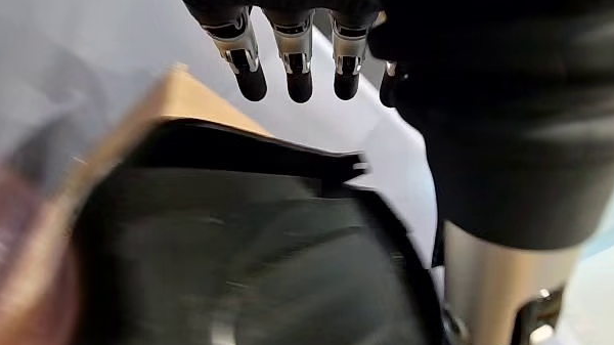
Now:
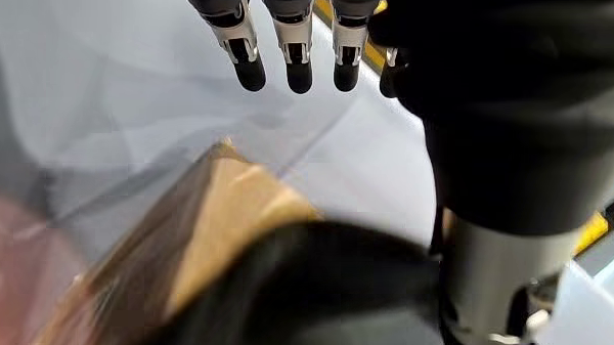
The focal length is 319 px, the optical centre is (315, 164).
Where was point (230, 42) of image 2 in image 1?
on the gripper
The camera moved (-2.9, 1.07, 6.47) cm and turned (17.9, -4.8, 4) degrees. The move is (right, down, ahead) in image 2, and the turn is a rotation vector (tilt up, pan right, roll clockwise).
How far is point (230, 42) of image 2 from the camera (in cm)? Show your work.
Same point in image 1: it moves with the camera, so can't triangulate
Depth by eye: about 14.2 cm
